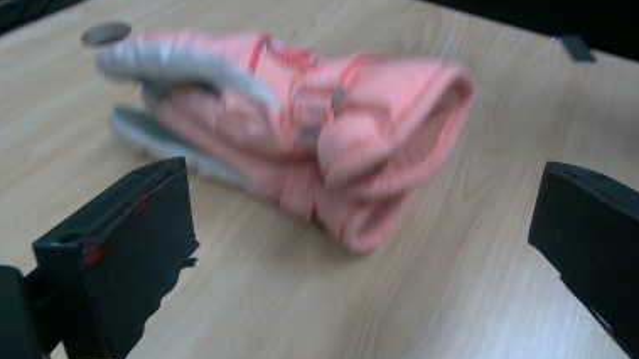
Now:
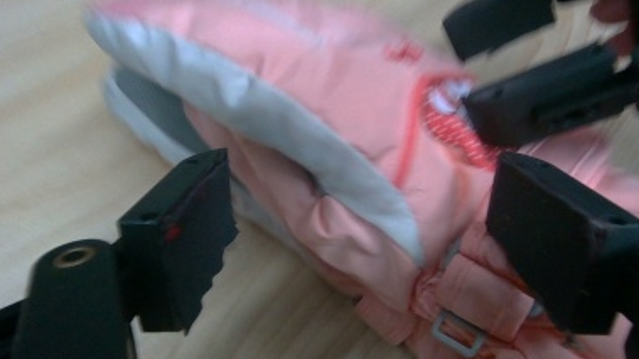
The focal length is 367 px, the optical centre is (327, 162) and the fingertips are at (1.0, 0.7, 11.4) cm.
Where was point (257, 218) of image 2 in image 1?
[211, 170]
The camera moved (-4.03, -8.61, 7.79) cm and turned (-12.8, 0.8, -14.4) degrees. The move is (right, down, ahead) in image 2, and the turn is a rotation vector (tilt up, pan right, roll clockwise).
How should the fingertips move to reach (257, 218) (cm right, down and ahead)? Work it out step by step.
In image 1: (211, 170)
Lens distortion: small
Without the rotation = (211, 170) rotated by (12.8, -0.8, 14.4) degrees = (214, 57)
Shift in y = 57 - 218 = -161 px
Pixels from centre = 57 - 162 = -105 px
Depth = (focal length · move down - pixels from centre · move ahead) / shift = (367 · (-8.61) - (-105) · 7.79) / (-161) = (-3159.87 - (-817.95)) / (-161) = -2341.92 / (-161) = 14.5 cm
Right of the camera = (x - centre x) · depth / focal length = (257 - 327) · 14.5 / 367 = -2.8 cm
Down from the camera = (y - centre y) · depth / focal length = (218 - 162) · 14.5 / 367 = 2.2 cm
Offset = (right, down, depth) - fingertips = (-2.8, 2.2, 14.5) - (1.0, 0.7, 11.4) = (-3.8, 1.5, 3.1) cm
Would the fingertips close on that exact spot? no
